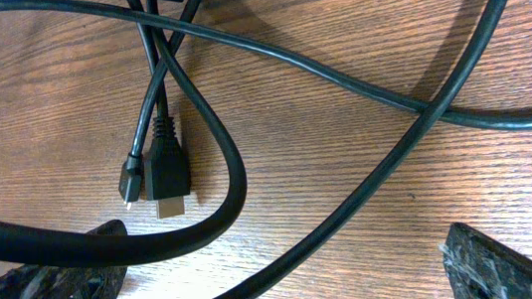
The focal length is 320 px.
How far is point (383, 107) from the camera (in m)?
0.134
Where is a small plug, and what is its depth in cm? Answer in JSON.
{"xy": [129, 183], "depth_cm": 17.8}
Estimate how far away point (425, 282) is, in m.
0.126
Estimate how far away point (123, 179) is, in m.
0.179
